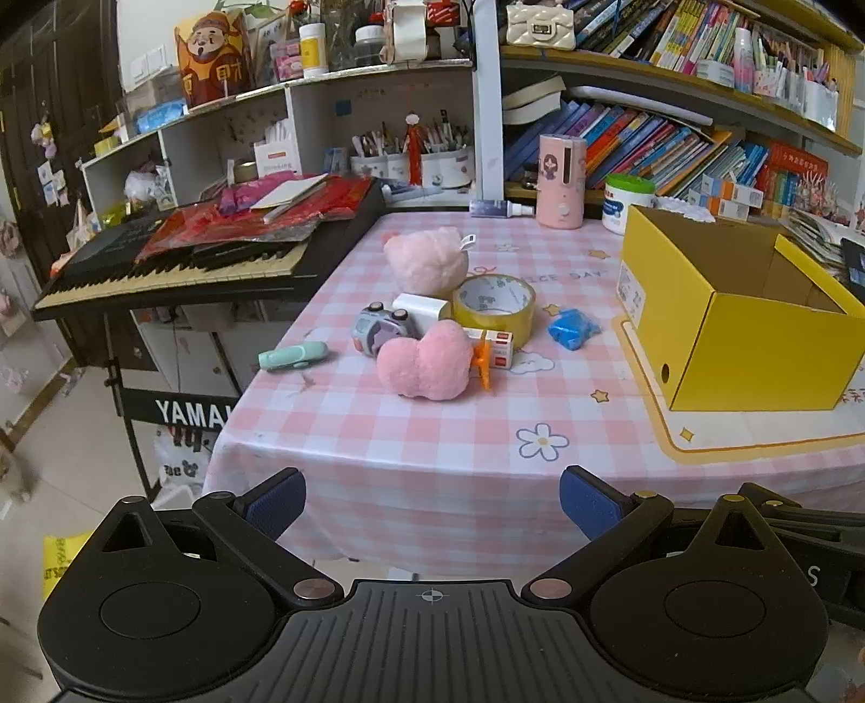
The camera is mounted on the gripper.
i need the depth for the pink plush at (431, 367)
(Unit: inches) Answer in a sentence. The z-distance from the camera to the pink plush at (431, 367) is 12.4 in.
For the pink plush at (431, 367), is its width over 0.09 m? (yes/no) No.
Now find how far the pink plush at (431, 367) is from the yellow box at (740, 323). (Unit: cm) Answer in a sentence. The pink plush at (431, 367) lies at a distance from the yellow box at (740, 323) of about 25.1 cm.
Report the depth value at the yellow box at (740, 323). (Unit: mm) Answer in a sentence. The yellow box at (740, 323) appears at a camera distance of 245 mm.
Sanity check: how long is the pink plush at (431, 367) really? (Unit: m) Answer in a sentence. Judging from the image, the pink plush at (431, 367) is about 0.076 m long.
